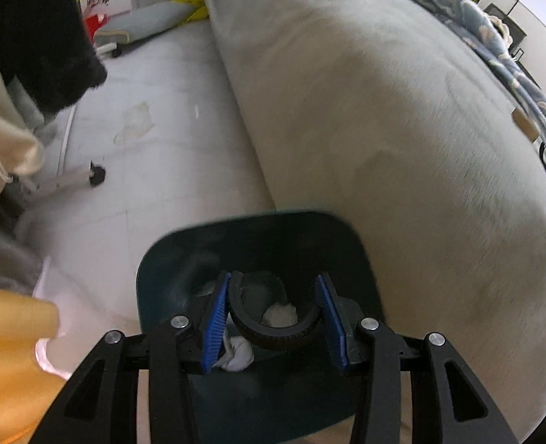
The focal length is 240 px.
distance from camera to the spot at pixel (320, 94) ... 233 mm
the spot at pixel (247, 163) camera range ... 559 mm
camera-nearest of the spot at pixel (96, 337) and the spot at pixel (167, 140) ... the spot at pixel (96, 337)
range the spot at pixel (253, 61) to the spot at pixel (328, 175) ... 301 mm
more distant of the spot at pixel (253, 61) / the spot at pixel (199, 103) ... the spot at pixel (199, 103)
the spot at pixel (328, 175) depth estimate ... 247 mm
